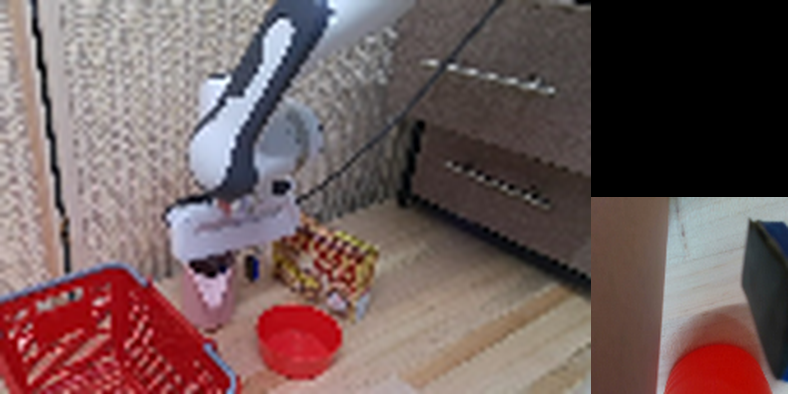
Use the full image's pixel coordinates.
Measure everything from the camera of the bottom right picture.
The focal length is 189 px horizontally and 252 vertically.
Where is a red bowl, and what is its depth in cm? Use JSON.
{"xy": [714, 373], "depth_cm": 13.6}
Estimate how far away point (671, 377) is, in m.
0.16
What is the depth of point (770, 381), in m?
0.18
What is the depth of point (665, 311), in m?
0.14
